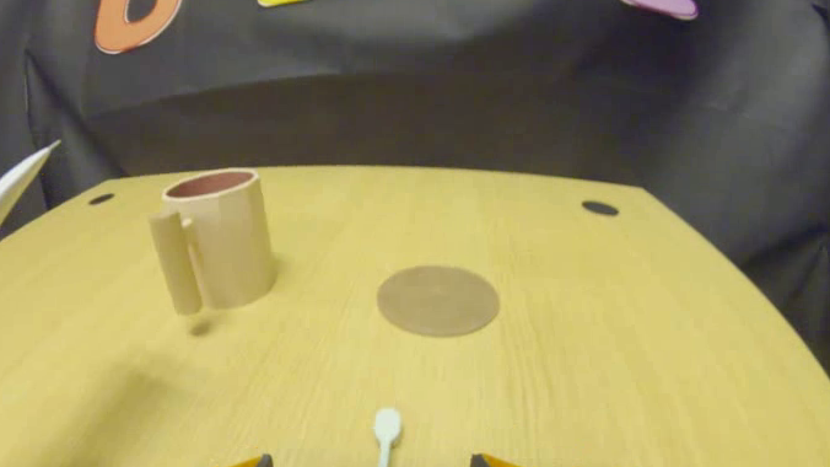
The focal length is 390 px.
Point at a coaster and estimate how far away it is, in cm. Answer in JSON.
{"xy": [438, 301], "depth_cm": 30.4}
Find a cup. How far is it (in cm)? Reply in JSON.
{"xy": [209, 227], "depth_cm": 26.0}
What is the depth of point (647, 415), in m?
0.192
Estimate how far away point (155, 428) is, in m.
0.197
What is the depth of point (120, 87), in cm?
61.7
